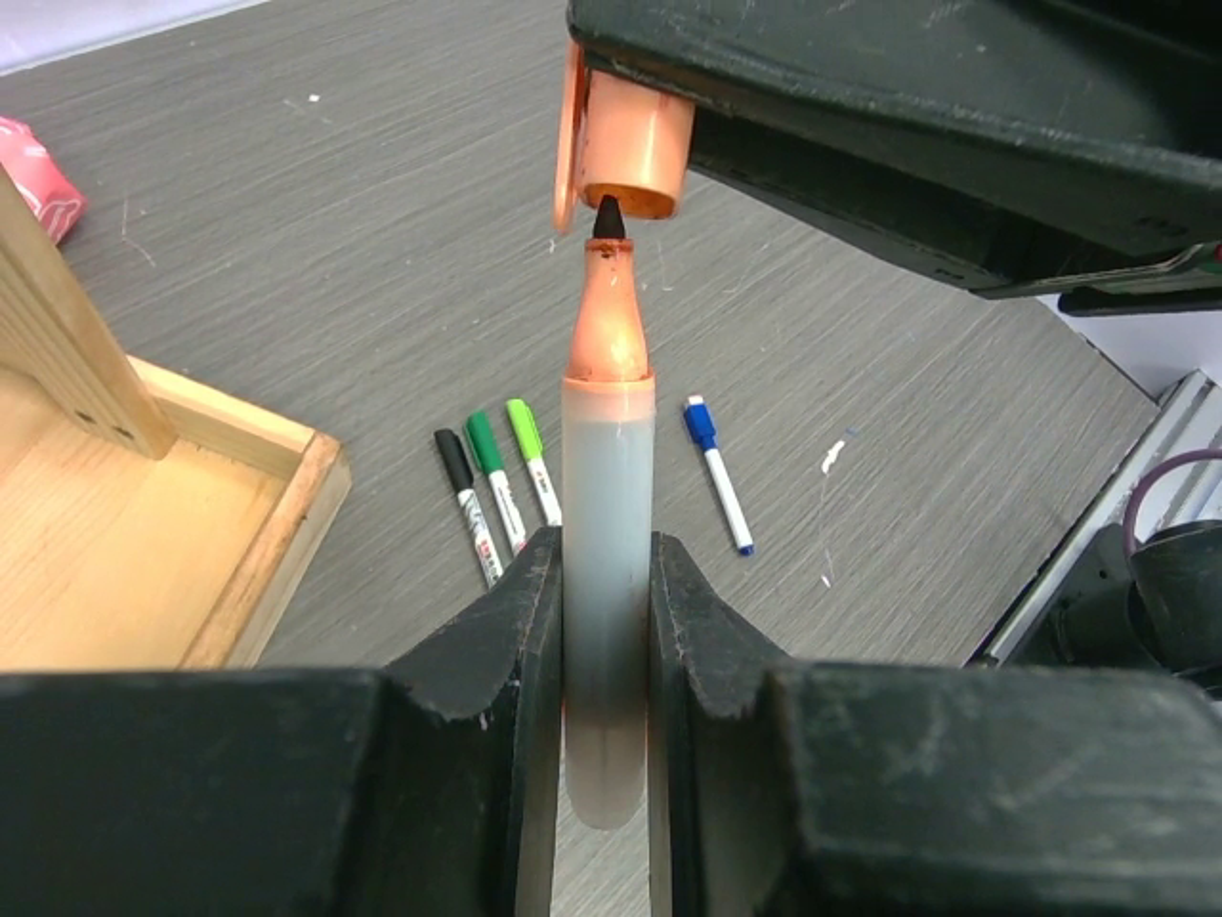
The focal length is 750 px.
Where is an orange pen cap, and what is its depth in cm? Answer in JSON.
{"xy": [625, 132], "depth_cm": 9.6}
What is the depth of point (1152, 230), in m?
0.085
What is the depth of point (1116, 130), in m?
0.085
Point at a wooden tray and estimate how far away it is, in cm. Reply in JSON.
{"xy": [167, 507], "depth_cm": 39.4}
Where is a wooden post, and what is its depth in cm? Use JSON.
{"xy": [58, 339], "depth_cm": 30.3}
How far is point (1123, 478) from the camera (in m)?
0.565
